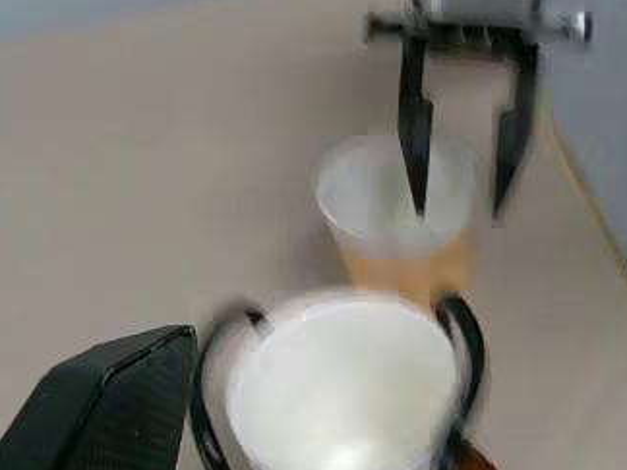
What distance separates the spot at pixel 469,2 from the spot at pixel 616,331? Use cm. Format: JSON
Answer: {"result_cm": 17.6}
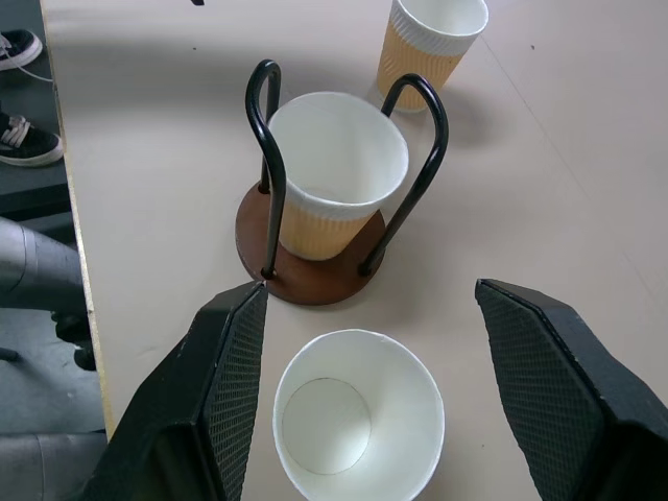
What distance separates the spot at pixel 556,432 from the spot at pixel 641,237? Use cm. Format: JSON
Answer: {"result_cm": 37.8}
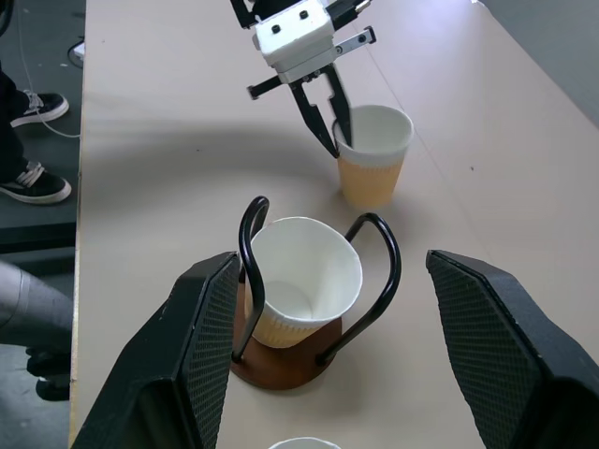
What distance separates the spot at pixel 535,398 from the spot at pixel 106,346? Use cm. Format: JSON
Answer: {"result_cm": 27.4}
